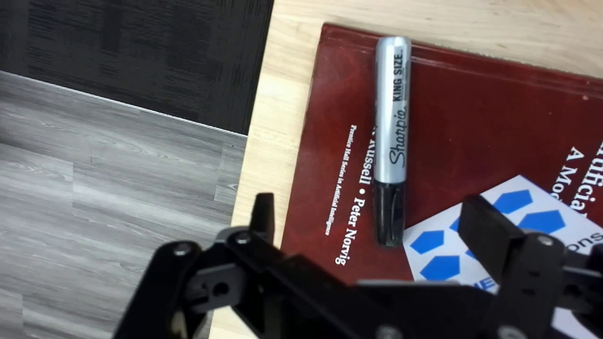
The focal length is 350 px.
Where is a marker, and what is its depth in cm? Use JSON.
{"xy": [392, 58], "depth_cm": 20.2}
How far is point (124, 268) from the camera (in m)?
1.416
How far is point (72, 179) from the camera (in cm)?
131.0
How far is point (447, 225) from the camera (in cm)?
23.2
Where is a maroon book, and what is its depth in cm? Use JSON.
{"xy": [505, 123], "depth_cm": 22.6}
